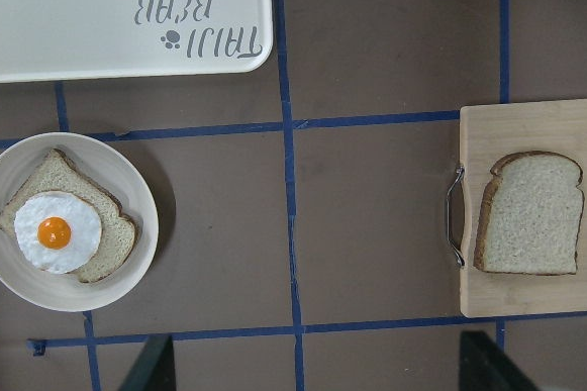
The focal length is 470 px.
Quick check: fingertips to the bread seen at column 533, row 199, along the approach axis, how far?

33.9 cm.

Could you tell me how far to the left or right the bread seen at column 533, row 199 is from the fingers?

25.9 cm to the right.

